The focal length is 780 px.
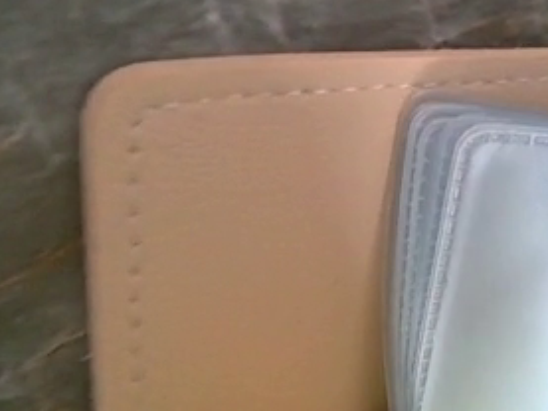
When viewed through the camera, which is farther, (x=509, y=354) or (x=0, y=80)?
(x=509, y=354)

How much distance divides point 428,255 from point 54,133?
0.040 m

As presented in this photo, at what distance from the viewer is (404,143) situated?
8.2cm

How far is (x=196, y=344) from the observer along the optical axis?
0.264ft

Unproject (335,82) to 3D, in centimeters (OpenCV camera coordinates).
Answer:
(0.6, -1.2, 7.6)

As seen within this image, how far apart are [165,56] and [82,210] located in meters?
0.015

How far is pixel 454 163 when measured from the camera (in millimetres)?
80

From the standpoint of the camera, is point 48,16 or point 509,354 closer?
point 48,16

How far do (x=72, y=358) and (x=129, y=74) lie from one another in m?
0.028

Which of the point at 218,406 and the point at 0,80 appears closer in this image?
the point at 0,80

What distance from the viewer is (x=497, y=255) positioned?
0.085 metres

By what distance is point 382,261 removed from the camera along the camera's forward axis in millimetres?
87

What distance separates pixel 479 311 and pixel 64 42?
52 mm

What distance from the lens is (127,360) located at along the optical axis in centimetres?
7.8

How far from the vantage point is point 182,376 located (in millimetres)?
81

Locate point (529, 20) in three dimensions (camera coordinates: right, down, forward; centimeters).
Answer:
(2.9, -2.1, 8.6)

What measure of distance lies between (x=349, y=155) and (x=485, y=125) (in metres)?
0.014

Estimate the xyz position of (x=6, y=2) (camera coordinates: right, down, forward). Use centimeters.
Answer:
(-2.0, -1.5, 6.1)

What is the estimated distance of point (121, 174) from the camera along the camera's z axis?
0.069m

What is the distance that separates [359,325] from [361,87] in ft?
0.090

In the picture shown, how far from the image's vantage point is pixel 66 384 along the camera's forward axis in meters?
0.078
